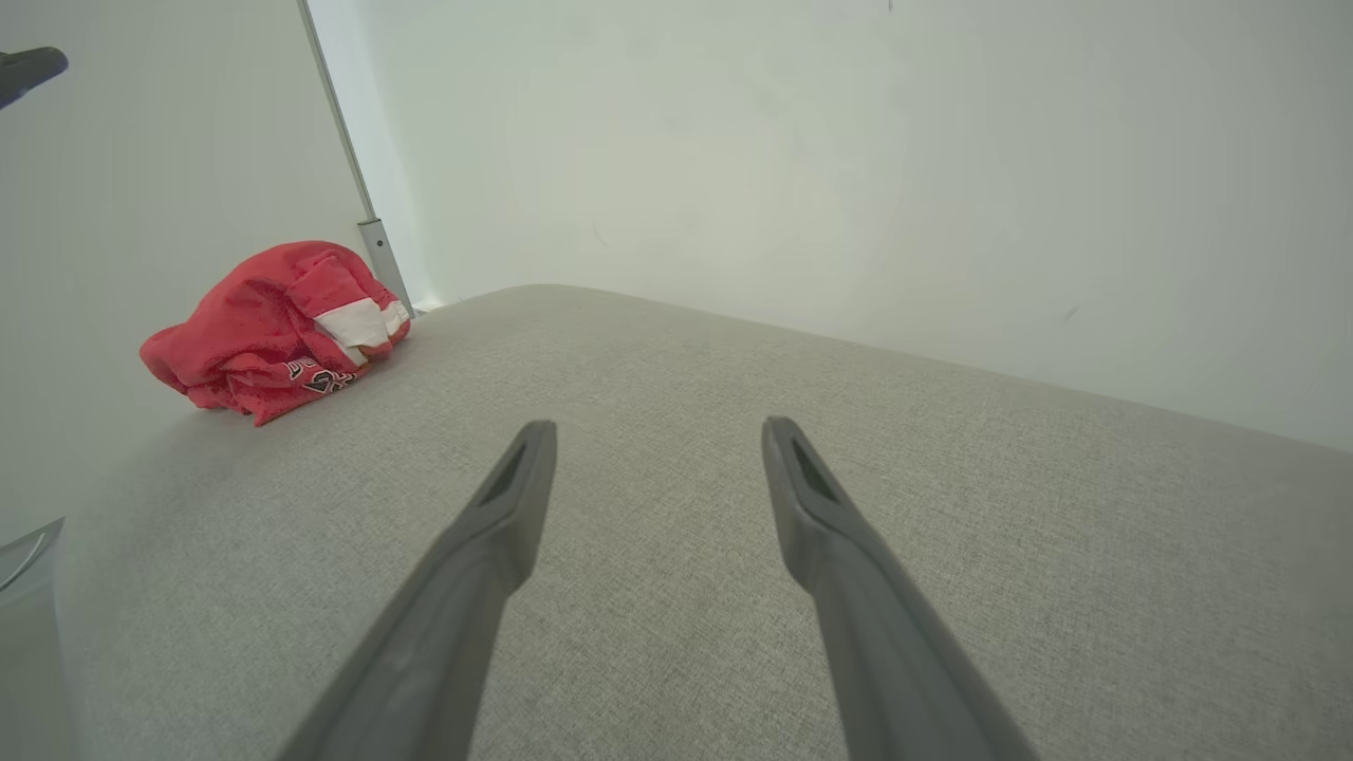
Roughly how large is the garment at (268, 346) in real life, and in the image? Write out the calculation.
Actual size: about 17.1 cm
Edges: (197, 405), (367, 266)
Apparent size = sqrt((367 - 197)^2 + (405 - 266)^2) = 220 px
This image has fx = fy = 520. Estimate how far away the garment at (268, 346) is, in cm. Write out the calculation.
Distance from the camera = focal length * actual size / apparent size = 520 * 17.1 / 220 = 40.4 cm
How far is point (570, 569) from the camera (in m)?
0.228
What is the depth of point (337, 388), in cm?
41.8
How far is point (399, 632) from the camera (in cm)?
6.4
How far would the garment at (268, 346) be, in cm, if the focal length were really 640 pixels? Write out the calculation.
Distance from the camera = focal length * actual size / apparent size = 640 * 17.1 / 220 = 49.7 cm
